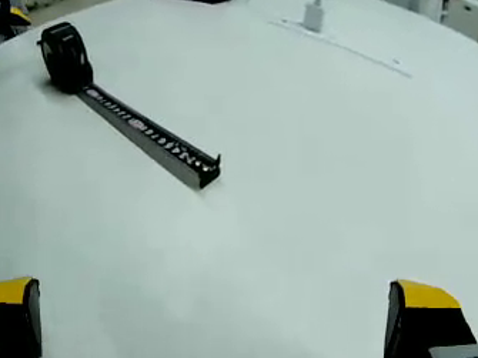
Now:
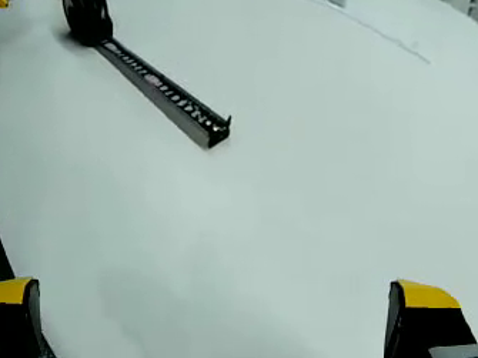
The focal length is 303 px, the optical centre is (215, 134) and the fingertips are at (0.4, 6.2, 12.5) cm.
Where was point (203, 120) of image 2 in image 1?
[192, 161]
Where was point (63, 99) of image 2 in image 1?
[47, 147]
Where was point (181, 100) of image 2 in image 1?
[168, 143]
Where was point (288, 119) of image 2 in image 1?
[277, 151]
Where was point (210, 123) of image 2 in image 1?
[199, 163]
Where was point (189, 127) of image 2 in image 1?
[178, 169]
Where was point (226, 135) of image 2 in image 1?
[216, 174]
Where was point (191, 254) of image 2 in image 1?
[190, 285]
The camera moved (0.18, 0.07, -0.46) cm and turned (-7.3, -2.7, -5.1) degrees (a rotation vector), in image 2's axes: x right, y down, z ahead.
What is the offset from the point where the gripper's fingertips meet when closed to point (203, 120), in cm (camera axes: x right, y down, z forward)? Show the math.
Same point in image 1: (192, 161)
Lens distortion: small
Corrected for the turn = (192, 161) rotated by (7.3, 2.7, 5.1) degrees = (206, 121)
Parallax in x = 206 − 203 = 3 px, too small to triangulate
Estimated depth ≈ 26.3 cm
Right of the camera = (x − centre x) × depth / focal length = (203 − 215) × 26.3 / 303 = -1.0 cm
Down from the camera = (y − centre y) × depth / focal length = (120 − 134) × 26.3 / 303 = -1.2 cm
Offset = (right, down, depth) − fingertips = (-1.0, -1.2, 26.3) − (0.4, 6.2, 12.5) = (-1.4, -7.4, 13.8) cm
Between the fingers? no
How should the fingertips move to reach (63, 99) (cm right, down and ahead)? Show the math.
Same point in image 1: (47, 147)
Lens distortion: too large to triangulate
Estimated depth ≈ 30.1 cm
Right of the camera ≈ -16.6 cm
Down from the camera ≈ -3.8 cm
Offset = (right, down, depth) − fingertips = (-16.6, -3.8, 30.1) − (0.4, 6.2, 12.5) = (-17.0, -10.0, 17.6) cm
Between the fingers? no
